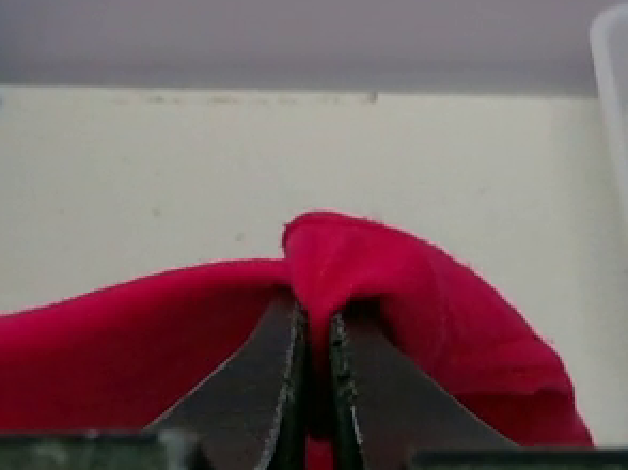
> Can you estimate how far the spot at (169, 33) is from the spot at (276, 340)? I need it in centimetres. Answer in JSON.
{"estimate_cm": 77.9}
> How far into the scene is the spot at (276, 340), counting from the camera? I need it in centimetres. Answer in JSON.
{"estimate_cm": 11.2}
> Camera distance of the spot at (248, 3)? I need it in centimetres. Answer in JSON.
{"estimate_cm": 79.3}
> Give me the range from the camera to the spot at (535, 304). I need it in centimetres. Answer in JSON.
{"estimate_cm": 67.9}
> Depth to the spot at (229, 199), please. I need it in centimetres. Answer in JSON.
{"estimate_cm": 79.4}
